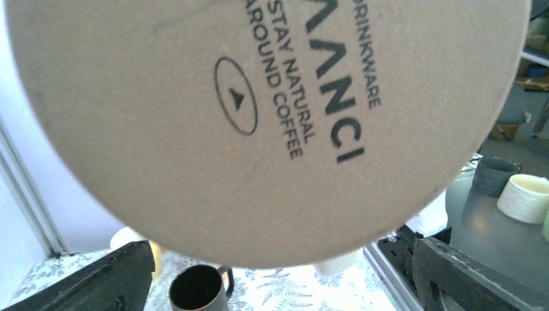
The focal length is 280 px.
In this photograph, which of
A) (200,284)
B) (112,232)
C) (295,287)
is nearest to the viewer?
(200,284)

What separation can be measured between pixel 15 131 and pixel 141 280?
665 mm

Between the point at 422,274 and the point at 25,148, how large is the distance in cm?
73.7

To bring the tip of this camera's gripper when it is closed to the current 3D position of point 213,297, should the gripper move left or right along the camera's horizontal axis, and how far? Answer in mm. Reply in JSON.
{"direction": "left", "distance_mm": 107}

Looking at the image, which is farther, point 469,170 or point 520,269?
point 469,170

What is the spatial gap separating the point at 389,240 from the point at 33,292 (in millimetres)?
744

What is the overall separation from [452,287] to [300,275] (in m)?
0.545

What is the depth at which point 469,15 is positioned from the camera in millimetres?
50

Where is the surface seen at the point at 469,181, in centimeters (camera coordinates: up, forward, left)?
(-8.4, 86.2, -60.2)

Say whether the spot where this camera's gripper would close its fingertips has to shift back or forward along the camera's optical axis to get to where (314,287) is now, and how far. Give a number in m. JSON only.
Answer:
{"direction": "forward", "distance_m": 0.453}

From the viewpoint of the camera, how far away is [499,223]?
2.278 ft

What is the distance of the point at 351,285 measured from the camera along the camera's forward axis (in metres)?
0.550

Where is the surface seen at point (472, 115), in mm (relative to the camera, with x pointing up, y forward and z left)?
(8, 56, -40)

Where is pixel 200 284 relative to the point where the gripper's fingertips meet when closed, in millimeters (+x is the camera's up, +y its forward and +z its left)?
(-184, 376, 129)

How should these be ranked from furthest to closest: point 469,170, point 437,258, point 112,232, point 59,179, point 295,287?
point 469,170, point 112,232, point 59,179, point 295,287, point 437,258

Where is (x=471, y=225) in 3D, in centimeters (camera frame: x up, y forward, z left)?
(-17.5, 69.1, -48.8)

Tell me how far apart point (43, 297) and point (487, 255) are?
77.2cm

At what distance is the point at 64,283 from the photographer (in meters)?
0.064

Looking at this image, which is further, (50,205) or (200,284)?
(50,205)

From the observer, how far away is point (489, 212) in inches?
28.81

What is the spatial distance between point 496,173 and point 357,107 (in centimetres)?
94.5

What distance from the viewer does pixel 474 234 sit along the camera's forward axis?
0.664 m

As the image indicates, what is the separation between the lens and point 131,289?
83 mm

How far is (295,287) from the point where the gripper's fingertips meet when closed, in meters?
0.511

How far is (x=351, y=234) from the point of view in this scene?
57 mm

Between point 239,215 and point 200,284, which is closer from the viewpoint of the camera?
point 239,215

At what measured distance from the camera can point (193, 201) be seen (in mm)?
51
